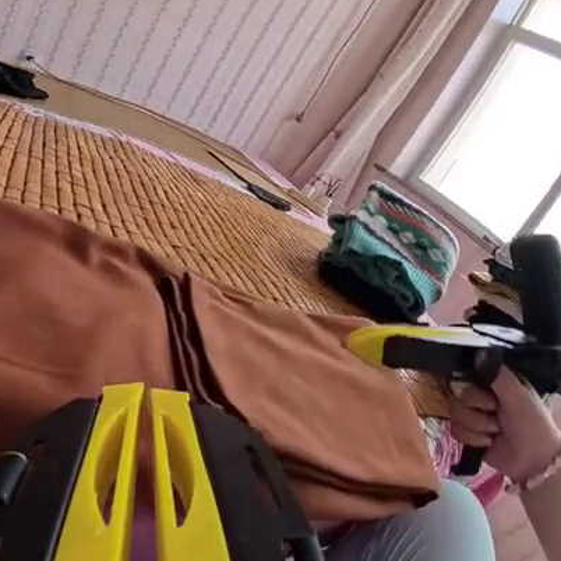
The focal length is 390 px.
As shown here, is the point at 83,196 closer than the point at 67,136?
Yes

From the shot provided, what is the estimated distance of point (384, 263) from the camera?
2.816 ft

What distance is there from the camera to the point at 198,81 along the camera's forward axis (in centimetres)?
210.5

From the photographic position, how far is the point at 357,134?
238.6 cm

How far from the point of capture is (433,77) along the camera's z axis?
230.3 centimetres

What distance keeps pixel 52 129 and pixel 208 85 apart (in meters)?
1.53

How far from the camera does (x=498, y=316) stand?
85.4cm

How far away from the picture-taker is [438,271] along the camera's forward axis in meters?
0.95

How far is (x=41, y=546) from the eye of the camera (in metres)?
0.05

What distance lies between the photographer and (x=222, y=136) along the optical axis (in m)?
2.36

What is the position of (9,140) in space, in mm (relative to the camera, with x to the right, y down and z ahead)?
(-479, -299, 617)

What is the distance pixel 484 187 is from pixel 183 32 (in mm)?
1792

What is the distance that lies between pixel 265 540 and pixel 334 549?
1.990 feet

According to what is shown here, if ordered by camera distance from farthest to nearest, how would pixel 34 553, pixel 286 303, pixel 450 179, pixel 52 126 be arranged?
pixel 450 179
pixel 52 126
pixel 286 303
pixel 34 553

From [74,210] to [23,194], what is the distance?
0.08 meters

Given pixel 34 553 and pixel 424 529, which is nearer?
pixel 34 553

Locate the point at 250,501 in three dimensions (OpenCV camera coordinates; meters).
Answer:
(-0.004, 0.047, 0.076)

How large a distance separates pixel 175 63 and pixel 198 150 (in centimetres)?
79.1

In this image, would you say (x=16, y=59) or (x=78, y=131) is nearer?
(x=78, y=131)

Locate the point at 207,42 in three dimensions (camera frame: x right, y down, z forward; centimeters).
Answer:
(-30.1, -131.5, 199.8)

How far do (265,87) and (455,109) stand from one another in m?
1.17

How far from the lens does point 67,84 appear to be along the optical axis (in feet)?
5.20

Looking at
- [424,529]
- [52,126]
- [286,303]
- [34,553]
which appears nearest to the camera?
[34,553]
